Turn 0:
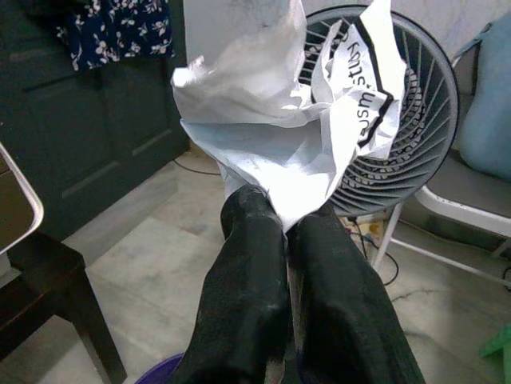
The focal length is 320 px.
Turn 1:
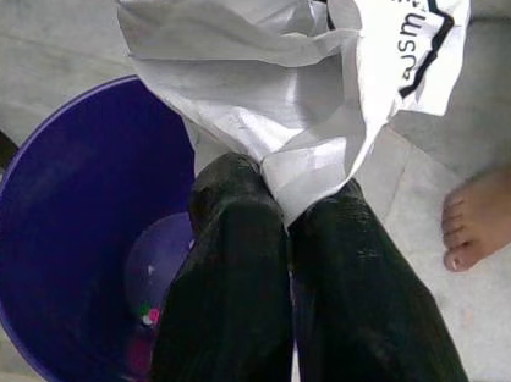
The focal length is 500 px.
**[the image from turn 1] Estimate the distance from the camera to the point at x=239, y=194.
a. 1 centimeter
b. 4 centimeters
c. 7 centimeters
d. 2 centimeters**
c

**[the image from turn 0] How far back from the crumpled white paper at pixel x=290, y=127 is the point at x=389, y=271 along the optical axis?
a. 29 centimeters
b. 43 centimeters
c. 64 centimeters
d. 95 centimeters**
d

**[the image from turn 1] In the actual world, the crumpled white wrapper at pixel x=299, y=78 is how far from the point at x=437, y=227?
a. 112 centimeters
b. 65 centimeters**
b

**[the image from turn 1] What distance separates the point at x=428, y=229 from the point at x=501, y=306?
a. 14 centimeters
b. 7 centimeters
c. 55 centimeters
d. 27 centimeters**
a

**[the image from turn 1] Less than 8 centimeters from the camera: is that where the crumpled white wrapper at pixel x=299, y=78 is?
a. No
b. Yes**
a

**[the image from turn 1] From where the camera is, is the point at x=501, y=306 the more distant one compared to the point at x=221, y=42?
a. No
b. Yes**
b

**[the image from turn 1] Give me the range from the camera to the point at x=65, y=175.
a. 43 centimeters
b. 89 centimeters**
a

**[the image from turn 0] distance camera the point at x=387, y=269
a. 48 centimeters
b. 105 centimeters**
b

